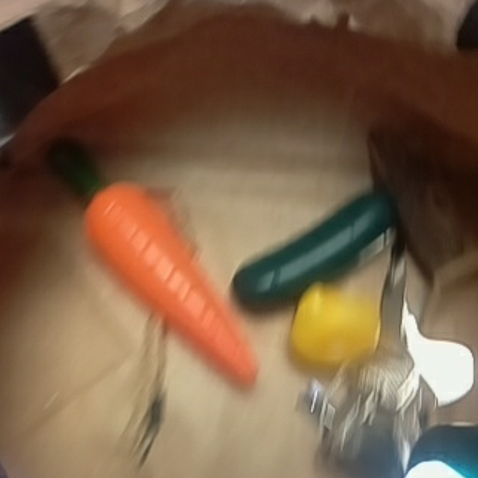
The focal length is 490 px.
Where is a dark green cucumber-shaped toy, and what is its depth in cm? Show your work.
Position in the image: (320, 255)
Endpoints: (240, 301), (395, 208)
Size in the image = √((395 − 240)² + (301 − 208)²) = 181 px
Real size ≈ 7.6 cm
Distance = focal length × real size / size in the image = 490 × 7.6 / 181 = 20.6 cm
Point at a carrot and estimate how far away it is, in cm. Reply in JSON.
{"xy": [128, 228], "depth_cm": 20.1}
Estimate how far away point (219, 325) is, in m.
0.19
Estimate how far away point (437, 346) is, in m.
0.20
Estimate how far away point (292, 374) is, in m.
0.20
